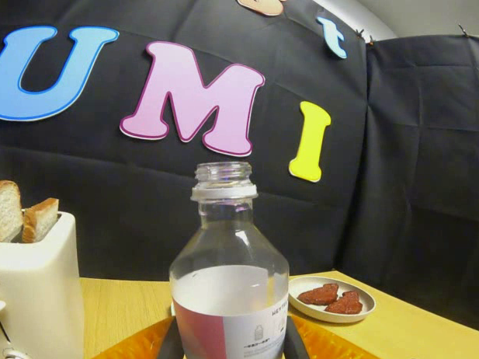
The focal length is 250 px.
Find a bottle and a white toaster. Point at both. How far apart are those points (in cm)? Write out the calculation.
Bottle: at (229, 270), depth ≈ 10.5 cm
White toaster: at (32, 281), depth ≈ 12.9 cm
Difference across the image ≈ 14.3 cm
Depth difference = 12.9 − 10.5 = 2.4 cm
Straight-line distance = √(difference across the image² + depth difference²) = √(14.3² + 2.4²) = 14.5 cm
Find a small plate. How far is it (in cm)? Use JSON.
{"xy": [302, 284], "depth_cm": 56.5}
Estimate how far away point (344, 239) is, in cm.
111.7
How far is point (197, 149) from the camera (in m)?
0.605
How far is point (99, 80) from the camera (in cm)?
42.6
